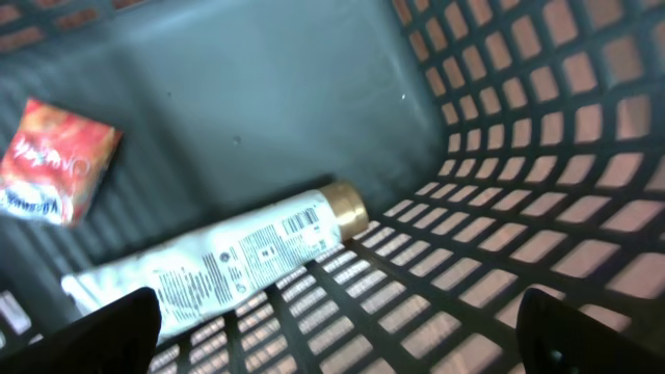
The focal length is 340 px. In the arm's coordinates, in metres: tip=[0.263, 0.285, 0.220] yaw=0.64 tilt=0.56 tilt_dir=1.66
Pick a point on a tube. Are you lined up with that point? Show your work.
Tube: pixel (206, 270)
Where the gripper would land: (265, 236)
Error right in the image: about -0.040 m
Error up in the image: about -0.024 m
Image right, in the arm's axes = (cos(yaw), sin(yaw)) = (cos(0.64), sin(0.64)) = (0.802, 0.597)
Image up, in the arm's axes = (-sin(yaw), cos(yaw)) = (-0.597, 0.802)
Move = error right * image right + error up * image up = -0.040 * (0.802, 0.597) + (-0.024) * (-0.597, 0.802) = (-0.018, -0.043) m
Goal = tip + move = (0.263, 0.285) + (-0.018, -0.043) = (0.245, 0.242) m
Distance to move = sqrt((-0.018)^2 + (-0.043)^2) = 0.047 m
Lined up (within 0.02 m)? 0.047 >= 0.02, so no
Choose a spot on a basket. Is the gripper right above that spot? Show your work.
Basket: pixel (472, 104)
Where the gripper would land: (265, 236)
Error right in the image: about 0.169 m
Error up in the image: about 0.108 m
Image right, in the arm's axes = (cos(yaw), sin(yaw)) = (cos(0.64), sin(0.64)) = (0.802, 0.597)
Image up, in the arm's axes = (-sin(yaw), cos(yaw)) = (-0.597, 0.802)
Move = error right * image right + error up * image up = 0.169 * (0.802, 0.597) + 0.108 * (-0.597, 0.802) = (0.071, 0.188) m
Goal = tip + move = (0.263, 0.285) + (0.071, 0.188) = (0.334, 0.473) m
Distance to move = sqrt(0.071^2 + 0.188^2) = 0.201 m
Lined up (within 0.02 m)? 0.201 >= 0.02, so no
